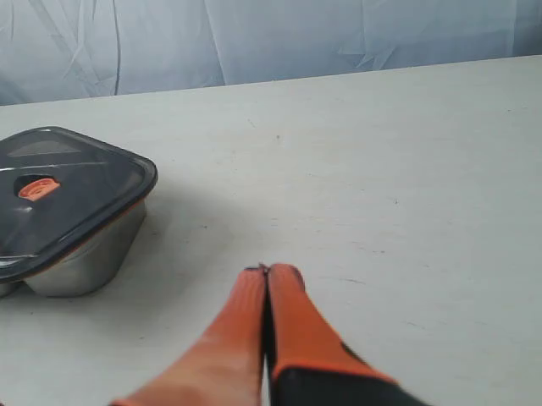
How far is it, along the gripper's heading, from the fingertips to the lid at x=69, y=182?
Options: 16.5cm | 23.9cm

23.9cm

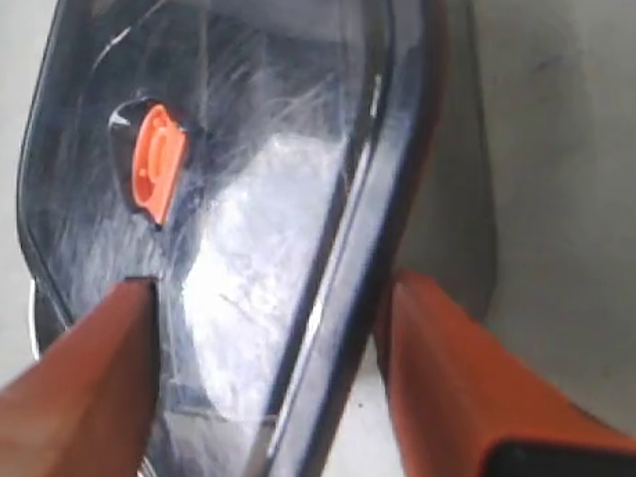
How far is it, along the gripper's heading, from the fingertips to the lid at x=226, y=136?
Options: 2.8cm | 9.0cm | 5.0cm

5.0cm

